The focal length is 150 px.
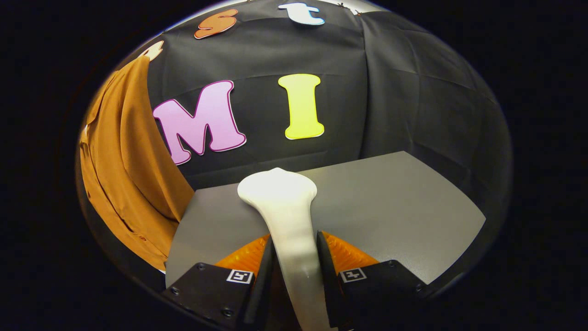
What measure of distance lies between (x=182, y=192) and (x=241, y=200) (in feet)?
0.420

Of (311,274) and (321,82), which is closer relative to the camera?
(311,274)

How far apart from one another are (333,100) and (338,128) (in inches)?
5.90

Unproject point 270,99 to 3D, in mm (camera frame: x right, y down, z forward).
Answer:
(-105, -324, 516)

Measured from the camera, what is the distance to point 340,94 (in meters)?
0.572

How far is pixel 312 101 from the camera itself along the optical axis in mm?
563

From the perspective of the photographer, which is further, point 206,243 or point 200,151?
point 200,151

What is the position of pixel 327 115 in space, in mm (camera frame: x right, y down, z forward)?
(135, -286, 616)

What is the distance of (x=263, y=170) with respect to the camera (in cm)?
67.3

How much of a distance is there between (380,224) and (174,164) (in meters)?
0.349

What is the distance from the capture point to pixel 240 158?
24.01 inches

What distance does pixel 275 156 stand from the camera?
2.152 feet

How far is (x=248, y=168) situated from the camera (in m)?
0.644

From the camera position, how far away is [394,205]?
181mm

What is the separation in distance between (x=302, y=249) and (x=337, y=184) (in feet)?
0.503

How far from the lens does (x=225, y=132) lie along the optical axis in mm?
531

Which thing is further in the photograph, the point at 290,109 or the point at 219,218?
the point at 290,109

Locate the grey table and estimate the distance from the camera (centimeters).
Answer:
(390, 197), 19.6 centimeters

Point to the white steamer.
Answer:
(287,216)
